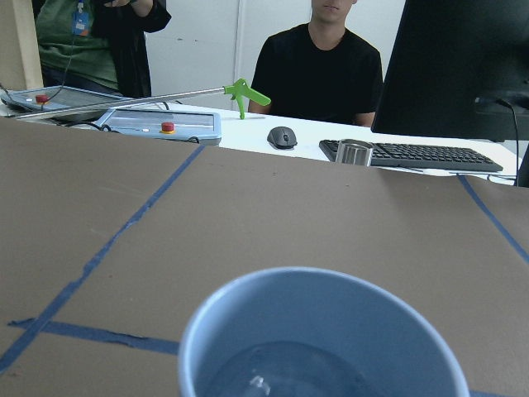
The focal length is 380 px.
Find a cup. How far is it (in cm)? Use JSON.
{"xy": [293, 346], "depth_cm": 20.4}
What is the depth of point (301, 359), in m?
0.202
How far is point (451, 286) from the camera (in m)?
0.332
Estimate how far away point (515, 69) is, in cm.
63.3
